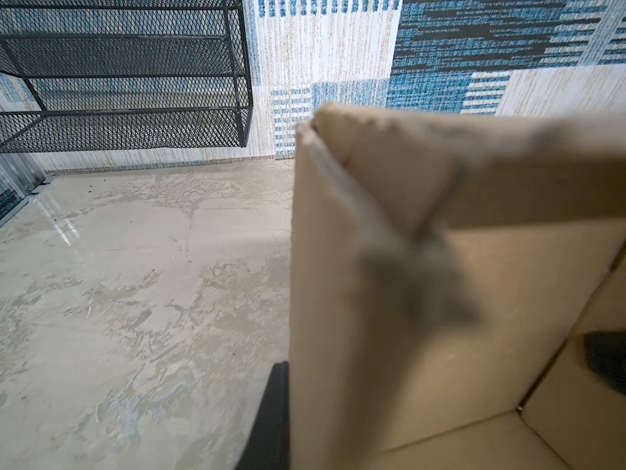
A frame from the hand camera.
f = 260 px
| far object the surface at (596, 28) vs the surface at (140, 189) | The surface at (596, 28). |
| the surface at (36, 234) ↔ the surface at (536, 73) distance | 31.3in. |
| depth reading for the surface at (256, 177) | 16.1in. |
| the surface at (256, 246) camera depth | 11.9in. |
| proximity winner the surface at (36, 234) vs the surface at (154, 372) | The surface at (154, 372). |
| camera depth of the surface at (536, 73) | 18.7in. |
